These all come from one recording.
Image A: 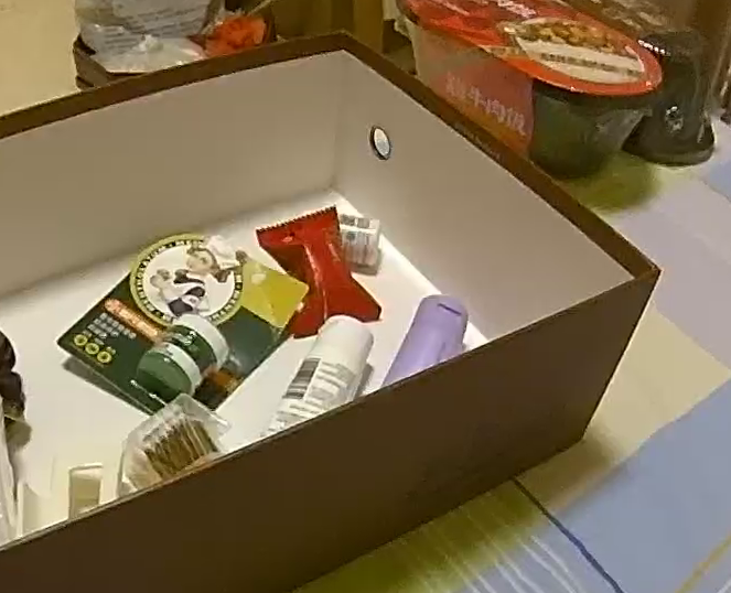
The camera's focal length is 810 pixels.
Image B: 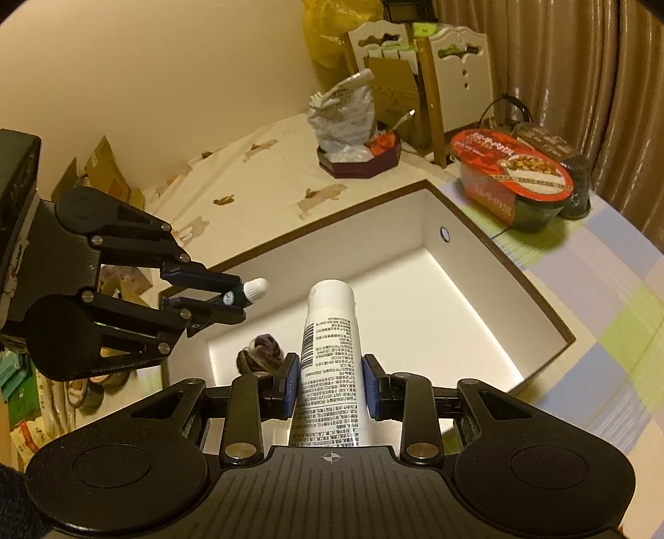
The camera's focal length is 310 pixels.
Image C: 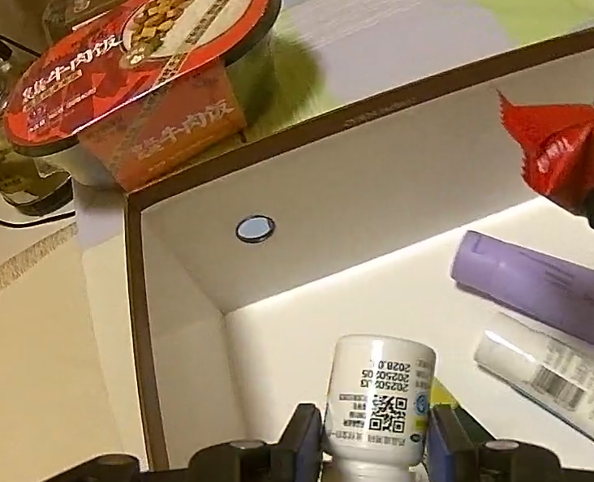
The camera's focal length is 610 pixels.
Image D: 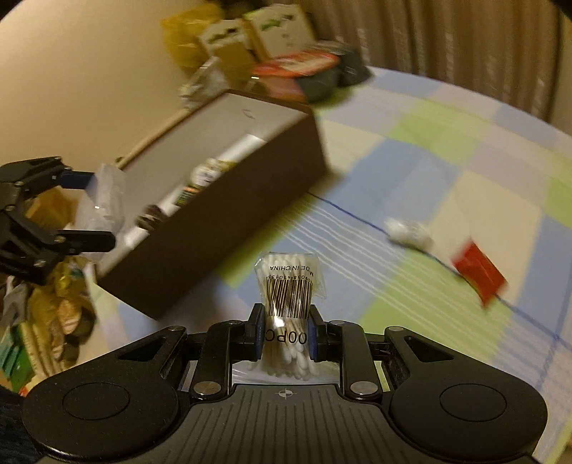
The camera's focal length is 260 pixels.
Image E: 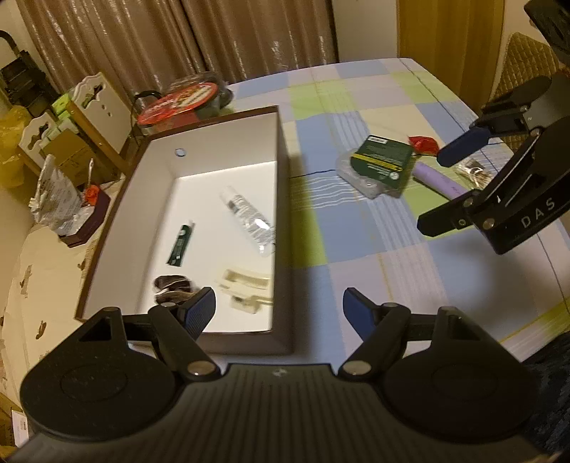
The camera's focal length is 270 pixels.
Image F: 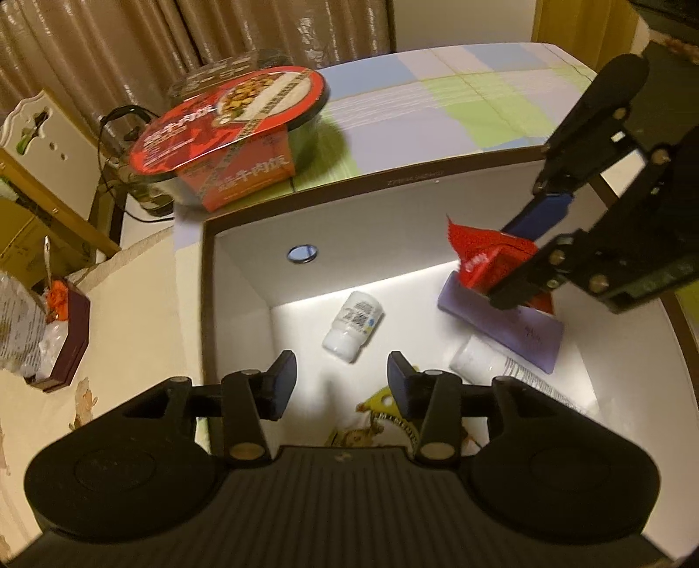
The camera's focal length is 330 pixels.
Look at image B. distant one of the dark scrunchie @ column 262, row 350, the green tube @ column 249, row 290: dark scrunchie
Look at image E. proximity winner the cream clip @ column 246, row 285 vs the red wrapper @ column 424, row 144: cream clip
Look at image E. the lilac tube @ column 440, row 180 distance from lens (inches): 13.3
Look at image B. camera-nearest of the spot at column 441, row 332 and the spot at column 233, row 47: spot at column 441, row 332
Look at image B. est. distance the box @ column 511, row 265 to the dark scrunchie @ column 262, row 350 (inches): 10.1
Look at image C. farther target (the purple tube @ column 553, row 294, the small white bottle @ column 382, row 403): purple tube
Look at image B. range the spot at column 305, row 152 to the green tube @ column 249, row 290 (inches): 42.1
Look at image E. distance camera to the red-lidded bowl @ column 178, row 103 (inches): 19.3
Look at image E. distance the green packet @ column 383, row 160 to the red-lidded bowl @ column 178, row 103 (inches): 17.0
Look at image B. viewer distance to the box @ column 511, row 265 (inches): 9.2
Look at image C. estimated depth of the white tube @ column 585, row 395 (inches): 10.0
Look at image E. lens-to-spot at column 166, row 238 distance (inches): 15.9
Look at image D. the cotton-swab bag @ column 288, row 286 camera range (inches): 4.9
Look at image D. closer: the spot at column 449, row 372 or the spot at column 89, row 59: spot at column 449, row 372
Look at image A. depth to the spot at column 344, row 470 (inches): 10.8
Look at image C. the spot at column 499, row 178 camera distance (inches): 11.8
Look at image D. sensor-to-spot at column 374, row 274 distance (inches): 10.6
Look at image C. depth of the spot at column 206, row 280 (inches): 12.4
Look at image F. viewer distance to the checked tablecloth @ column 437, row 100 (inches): 14.9
